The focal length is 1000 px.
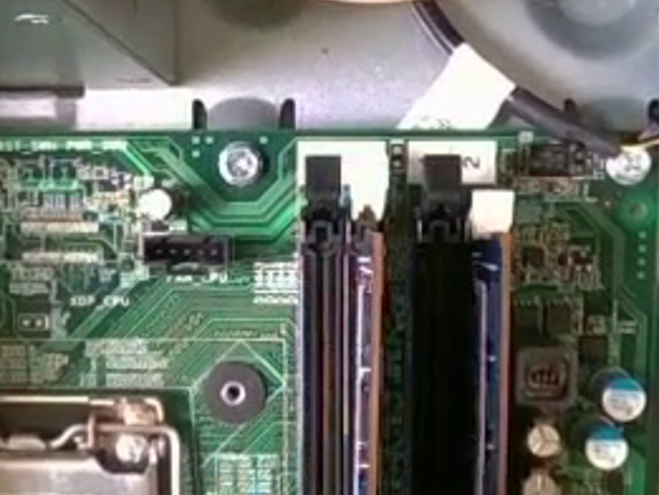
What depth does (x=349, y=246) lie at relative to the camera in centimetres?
16.7

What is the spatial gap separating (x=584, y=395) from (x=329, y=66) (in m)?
0.079

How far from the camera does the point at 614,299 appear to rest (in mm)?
191

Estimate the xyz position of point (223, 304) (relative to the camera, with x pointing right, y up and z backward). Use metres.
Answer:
(-0.020, -0.011, -0.190)

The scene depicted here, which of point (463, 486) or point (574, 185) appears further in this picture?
point (574, 185)

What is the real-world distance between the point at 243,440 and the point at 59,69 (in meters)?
0.076

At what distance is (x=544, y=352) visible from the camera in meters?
0.185

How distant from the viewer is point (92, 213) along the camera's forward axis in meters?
0.189

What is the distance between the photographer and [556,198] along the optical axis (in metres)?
0.190

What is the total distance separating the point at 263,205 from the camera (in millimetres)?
189

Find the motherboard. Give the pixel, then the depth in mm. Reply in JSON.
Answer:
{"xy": [66, 266], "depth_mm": 189}

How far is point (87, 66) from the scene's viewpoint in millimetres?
164

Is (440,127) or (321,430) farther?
(440,127)

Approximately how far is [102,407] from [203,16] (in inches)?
3.08

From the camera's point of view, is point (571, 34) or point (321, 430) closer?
point (321, 430)

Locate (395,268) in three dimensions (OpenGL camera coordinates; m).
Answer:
(0.011, -0.004, -0.171)

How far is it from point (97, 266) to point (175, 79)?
0.040 m

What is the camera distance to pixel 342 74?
19.7cm
